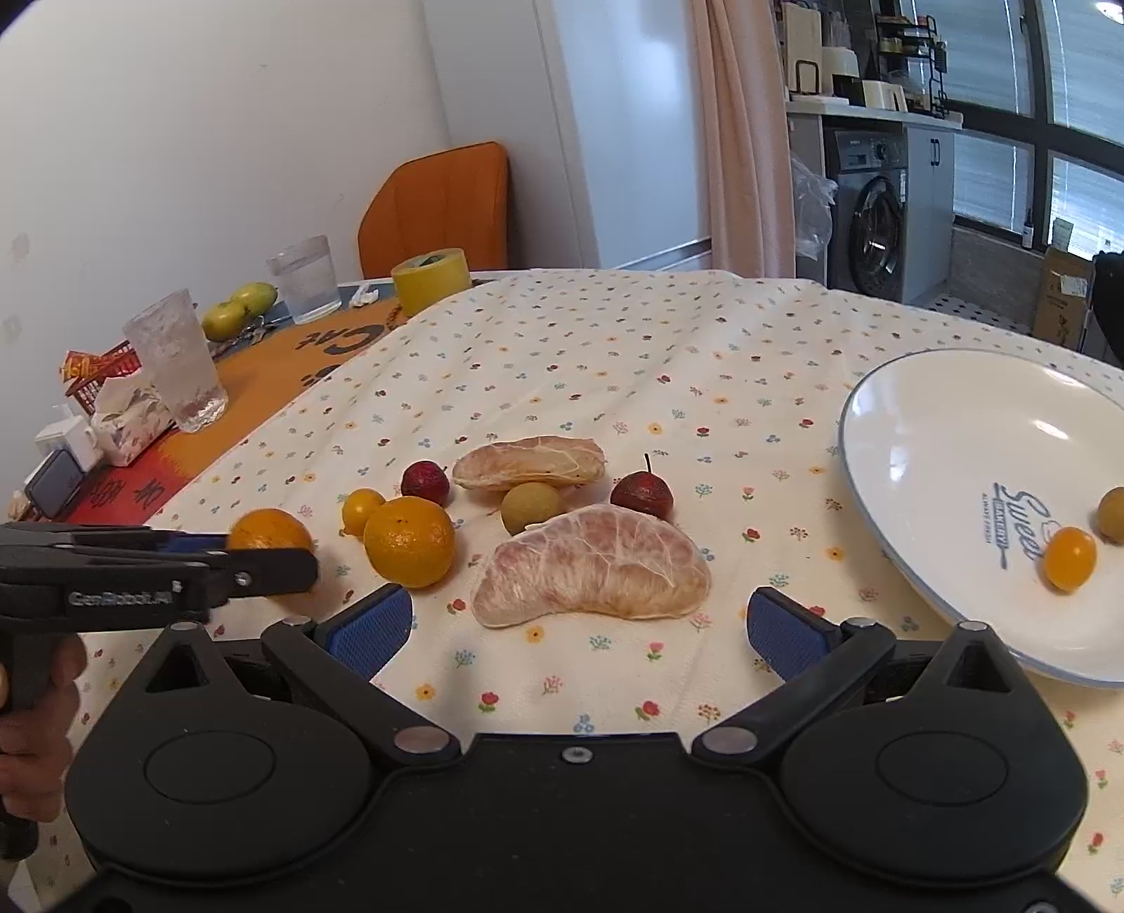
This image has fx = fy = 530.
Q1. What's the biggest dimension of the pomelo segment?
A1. About 8.4 cm.

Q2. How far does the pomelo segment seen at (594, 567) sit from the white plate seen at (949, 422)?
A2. About 19.4 cm.

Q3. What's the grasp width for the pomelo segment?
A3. About 4.2 cm.

